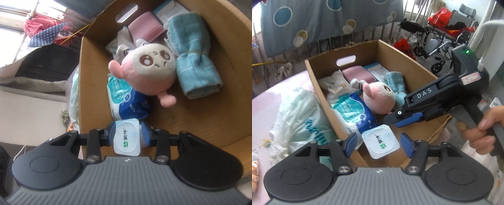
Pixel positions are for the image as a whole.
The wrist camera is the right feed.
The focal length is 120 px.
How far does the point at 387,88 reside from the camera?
288mm

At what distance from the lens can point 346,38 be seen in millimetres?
1295

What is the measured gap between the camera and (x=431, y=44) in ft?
3.687

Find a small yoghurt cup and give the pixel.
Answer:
(380,142)

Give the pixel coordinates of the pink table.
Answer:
(275, 94)

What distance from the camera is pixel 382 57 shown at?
416mm

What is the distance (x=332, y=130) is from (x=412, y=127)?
199mm

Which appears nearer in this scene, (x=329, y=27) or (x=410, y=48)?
(x=329, y=27)

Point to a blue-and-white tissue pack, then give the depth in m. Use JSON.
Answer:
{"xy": [354, 113], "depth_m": 0.271}

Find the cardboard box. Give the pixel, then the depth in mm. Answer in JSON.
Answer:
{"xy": [409, 62], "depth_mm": 323}

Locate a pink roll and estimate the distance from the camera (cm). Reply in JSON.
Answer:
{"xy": [357, 74], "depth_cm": 37.8}

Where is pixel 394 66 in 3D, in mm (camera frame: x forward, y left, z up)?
(385, -50, 138)

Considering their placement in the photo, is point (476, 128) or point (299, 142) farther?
point (299, 142)

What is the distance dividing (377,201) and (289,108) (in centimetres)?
24.0

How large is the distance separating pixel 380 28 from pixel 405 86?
1.470 meters

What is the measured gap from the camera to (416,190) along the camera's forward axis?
43 mm

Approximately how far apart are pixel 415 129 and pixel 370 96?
0.145 meters

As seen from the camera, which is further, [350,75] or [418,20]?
[418,20]

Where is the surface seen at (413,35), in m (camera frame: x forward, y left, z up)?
(1.547, -0.524, 1.117)

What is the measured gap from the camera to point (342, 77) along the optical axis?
1.177 feet

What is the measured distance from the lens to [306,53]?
114.9 centimetres

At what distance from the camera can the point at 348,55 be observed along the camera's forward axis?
37.2 cm

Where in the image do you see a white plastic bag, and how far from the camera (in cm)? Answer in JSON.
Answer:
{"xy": [299, 113], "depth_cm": 20.0}
